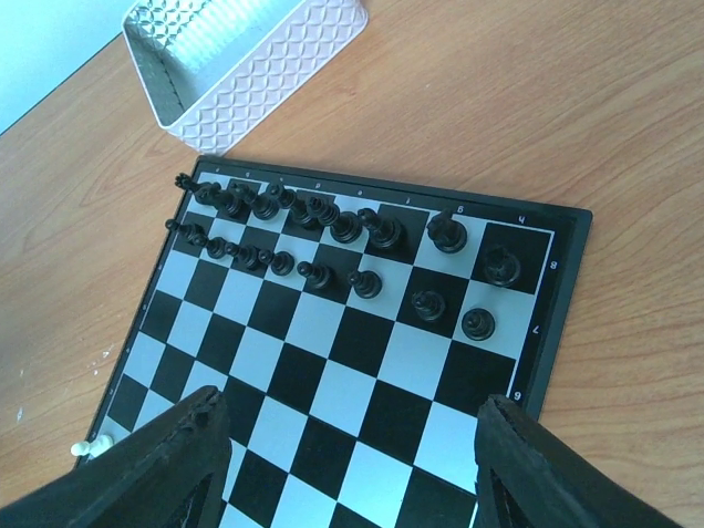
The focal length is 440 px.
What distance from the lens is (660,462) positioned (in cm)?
18.0

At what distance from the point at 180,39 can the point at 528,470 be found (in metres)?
0.47

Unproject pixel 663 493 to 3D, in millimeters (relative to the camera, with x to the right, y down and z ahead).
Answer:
(128, 94, 177)

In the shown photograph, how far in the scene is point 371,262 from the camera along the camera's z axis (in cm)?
24.6

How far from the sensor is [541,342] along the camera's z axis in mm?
198

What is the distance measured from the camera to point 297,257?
0.888ft

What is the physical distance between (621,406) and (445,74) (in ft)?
0.70

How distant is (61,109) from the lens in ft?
1.64

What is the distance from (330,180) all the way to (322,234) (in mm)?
36

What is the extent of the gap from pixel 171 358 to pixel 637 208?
29.1 cm

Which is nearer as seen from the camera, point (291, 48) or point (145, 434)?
point (145, 434)

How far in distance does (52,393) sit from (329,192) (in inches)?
11.95

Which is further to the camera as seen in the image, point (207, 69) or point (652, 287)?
point (207, 69)

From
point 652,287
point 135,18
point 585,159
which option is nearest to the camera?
point 652,287

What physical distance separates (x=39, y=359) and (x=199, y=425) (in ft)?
1.34

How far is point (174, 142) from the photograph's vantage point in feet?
1.27

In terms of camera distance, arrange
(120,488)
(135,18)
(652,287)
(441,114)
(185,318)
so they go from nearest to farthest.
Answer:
(120,488) → (652,287) → (441,114) → (185,318) → (135,18)

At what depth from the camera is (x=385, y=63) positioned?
30.2cm

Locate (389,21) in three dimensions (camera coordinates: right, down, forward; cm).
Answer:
(2.7, -17.6, 31.1)

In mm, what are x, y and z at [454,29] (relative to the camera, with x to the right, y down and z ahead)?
(68, -156, 284)

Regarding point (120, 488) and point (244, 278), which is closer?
point (120, 488)

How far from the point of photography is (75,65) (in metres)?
0.55

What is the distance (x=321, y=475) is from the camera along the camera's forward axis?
0.742 ft
